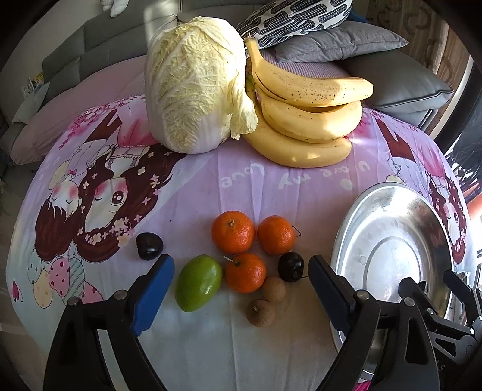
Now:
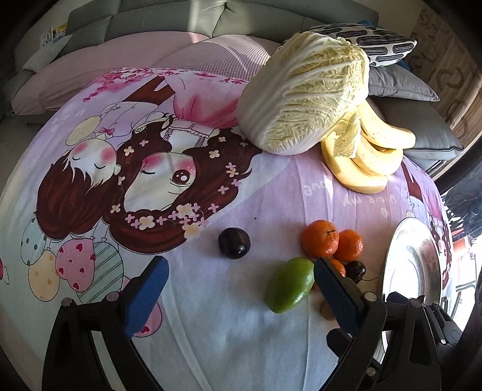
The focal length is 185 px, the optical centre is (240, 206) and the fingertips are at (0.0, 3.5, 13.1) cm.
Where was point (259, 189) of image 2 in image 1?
[175, 193]
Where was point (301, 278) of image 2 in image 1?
[201, 276]
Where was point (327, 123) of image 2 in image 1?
[204, 108]
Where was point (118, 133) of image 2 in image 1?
[78, 172]
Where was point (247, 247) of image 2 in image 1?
[160, 249]
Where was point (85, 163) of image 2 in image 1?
[60, 201]
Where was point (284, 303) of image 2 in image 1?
[189, 302]
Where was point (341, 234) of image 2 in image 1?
[264, 222]
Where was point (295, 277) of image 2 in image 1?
[195, 276]
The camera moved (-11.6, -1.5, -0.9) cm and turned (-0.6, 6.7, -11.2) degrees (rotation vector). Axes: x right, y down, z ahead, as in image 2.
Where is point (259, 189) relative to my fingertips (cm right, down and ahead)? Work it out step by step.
Match in image 1: (175, 193)
Lens distortion: small
Corrected for the turn = (175, 193) rotated by (0.6, -6.7, 11.2) degrees = (154, 175)
Parallax in x = 154 - 259 = -105 px
Pixels from centre = 154 - 240 = -86 px
Depth = (focal length · move right - pixels from centre · move ahead) / parallax = (185 · (-11.6) - (-86) · (-0.9)) / (-105) = (-2146 - 77.4) / (-105) = -2223.4 / (-105) = 21.2 cm
Right of the camera = (x - centre x) · depth / focal length = (259 - 240) · 21.2 / 185 = 2.2 cm
Down from the camera = (y - centre y) · depth / focal length = (189 - 206) · 21.2 / 185 = -1.9 cm
From the fingertips = (right, down, depth) - fingertips = (2.2, -1.9, 21.2) - (0.0, 3.5, 13.1) = (2.2, -5.4, 8.1) cm
Would the fingertips close on that exact spot? no
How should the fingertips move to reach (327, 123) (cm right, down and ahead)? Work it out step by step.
Match in image 1: (204, 108)
Lens distortion: too large to triangulate
Depth ≈ 15.4 cm
Right of the camera ≈ 8.5 cm
Down from the camera ≈ -8.3 cm
From the fingertips = (right, down, depth) - fingertips = (8.5, -8.3, 15.4) - (0.0, 3.5, 13.1) = (8.5, -11.8, 2.3) cm
Would the fingertips close on that exact spot? no
